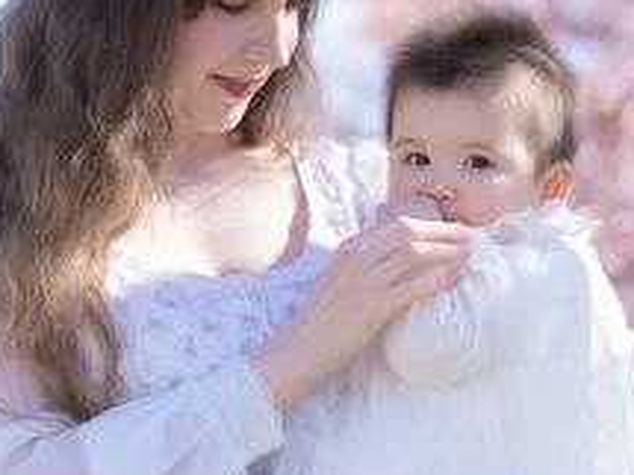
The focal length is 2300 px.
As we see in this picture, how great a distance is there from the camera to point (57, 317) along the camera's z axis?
2207 millimetres

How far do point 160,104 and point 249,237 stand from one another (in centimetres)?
20

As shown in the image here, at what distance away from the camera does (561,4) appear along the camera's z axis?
9.09 m

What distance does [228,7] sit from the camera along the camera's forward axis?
7.57 ft

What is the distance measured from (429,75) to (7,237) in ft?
1.54

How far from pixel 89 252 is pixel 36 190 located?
83 millimetres

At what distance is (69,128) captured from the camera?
2.31 m

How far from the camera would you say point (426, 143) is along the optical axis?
7.72 feet

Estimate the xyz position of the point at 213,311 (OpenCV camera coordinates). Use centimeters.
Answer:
(-10, 7, 233)

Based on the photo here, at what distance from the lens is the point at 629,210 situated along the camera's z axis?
15.6 ft

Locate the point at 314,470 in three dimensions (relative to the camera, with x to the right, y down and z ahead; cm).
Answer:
(0, 22, 220)

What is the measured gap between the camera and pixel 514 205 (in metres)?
2.35

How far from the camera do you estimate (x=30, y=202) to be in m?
2.26

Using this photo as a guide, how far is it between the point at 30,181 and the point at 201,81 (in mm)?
208

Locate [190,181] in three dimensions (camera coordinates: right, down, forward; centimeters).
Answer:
(-14, -6, 247)

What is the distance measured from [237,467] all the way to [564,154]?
539 mm

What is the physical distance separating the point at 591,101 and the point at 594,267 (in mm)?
3179

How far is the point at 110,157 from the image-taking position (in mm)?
2293
